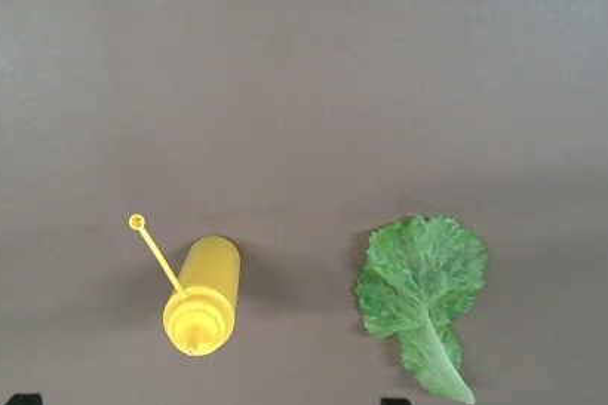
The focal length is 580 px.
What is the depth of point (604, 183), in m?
0.502
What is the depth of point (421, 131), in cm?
49.4
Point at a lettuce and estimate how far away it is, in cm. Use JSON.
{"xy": [421, 291], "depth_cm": 49.5}
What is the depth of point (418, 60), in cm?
48.3
